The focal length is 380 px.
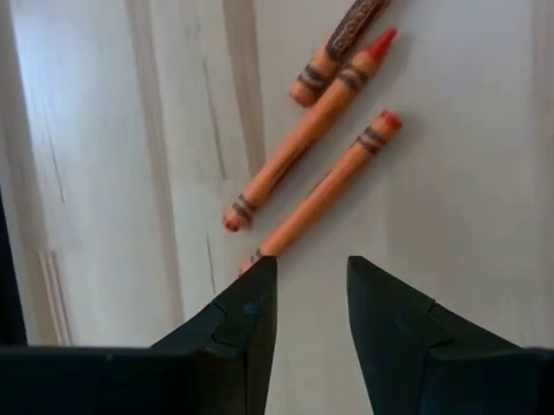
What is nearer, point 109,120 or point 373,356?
point 373,356

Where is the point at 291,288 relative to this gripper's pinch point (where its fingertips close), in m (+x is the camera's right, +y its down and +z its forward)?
(-0.006, 0.012, 0.036)

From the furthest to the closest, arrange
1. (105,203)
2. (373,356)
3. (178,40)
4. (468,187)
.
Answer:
(105,203), (178,40), (468,187), (373,356)

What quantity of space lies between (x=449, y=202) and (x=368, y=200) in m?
0.027

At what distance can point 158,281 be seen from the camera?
0.162 m

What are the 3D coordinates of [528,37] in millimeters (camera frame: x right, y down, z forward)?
(76, -51, 111)

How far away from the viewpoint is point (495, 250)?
0.122 metres

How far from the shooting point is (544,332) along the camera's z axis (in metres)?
0.122

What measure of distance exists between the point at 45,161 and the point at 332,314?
0.142 metres

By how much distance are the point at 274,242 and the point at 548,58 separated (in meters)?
0.105

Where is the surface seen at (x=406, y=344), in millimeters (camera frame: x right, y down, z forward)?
(23, 24, 66)

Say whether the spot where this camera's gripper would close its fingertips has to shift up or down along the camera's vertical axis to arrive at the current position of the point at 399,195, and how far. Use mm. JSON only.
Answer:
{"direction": "up", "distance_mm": 24}

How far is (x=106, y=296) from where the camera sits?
171mm

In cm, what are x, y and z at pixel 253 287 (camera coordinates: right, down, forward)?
(-0.5, 1.7, 8.1)

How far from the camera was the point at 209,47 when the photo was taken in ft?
0.457

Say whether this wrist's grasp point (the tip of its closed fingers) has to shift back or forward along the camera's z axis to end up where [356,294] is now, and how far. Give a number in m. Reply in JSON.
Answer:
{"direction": "back", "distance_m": 0.018}

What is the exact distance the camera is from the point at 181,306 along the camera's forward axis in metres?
0.160

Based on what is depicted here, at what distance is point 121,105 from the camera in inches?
6.04

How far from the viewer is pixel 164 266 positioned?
0.160m

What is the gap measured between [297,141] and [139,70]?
0.072 metres

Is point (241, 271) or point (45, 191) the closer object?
point (241, 271)

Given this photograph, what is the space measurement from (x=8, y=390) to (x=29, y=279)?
0.178 metres

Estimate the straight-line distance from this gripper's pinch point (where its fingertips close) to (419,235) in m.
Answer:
0.044

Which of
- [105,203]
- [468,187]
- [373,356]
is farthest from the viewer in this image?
[105,203]

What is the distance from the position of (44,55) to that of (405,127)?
152 mm

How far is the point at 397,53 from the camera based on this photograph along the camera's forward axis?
122mm

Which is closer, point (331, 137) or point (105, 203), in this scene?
point (331, 137)
